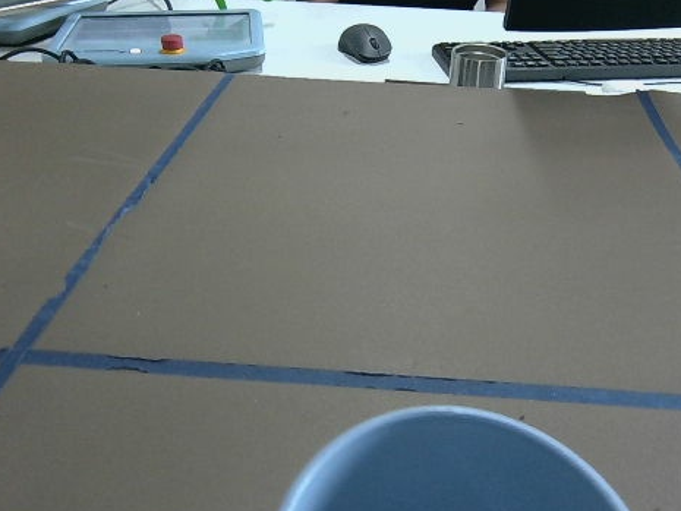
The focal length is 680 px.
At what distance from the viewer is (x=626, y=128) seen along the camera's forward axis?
22.39 inches

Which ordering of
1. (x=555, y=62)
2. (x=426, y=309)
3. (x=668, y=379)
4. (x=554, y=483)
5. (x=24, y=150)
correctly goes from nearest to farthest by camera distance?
(x=554, y=483), (x=668, y=379), (x=426, y=309), (x=24, y=150), (x=555, y=62)

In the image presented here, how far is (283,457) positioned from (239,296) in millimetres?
113

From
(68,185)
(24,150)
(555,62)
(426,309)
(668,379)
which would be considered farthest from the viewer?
(555,62)

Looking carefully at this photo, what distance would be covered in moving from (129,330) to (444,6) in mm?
1303

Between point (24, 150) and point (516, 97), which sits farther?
point (516, 97)

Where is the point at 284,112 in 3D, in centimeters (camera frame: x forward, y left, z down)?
(59.3, 4.9, -12.6)

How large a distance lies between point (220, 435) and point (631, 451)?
176 mm

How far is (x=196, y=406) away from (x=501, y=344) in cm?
15.1

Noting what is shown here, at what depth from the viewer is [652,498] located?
26.8 cm

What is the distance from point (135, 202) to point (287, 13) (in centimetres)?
84.8

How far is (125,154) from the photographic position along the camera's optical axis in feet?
1.716

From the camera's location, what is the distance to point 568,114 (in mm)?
592

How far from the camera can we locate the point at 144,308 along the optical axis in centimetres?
36.9

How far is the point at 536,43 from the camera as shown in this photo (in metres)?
1.033

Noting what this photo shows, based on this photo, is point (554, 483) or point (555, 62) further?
point (555, 62)

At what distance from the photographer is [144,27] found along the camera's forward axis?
3.372 feet

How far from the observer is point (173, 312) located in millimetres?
367

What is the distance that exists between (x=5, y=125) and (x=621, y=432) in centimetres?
51.3

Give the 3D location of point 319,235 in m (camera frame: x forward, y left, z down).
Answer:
(0.429, 0.013, -0.013)

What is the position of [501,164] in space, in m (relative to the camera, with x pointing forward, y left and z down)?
(0.510, -0.123, -0.070)

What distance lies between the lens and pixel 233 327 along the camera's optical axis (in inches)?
14.02
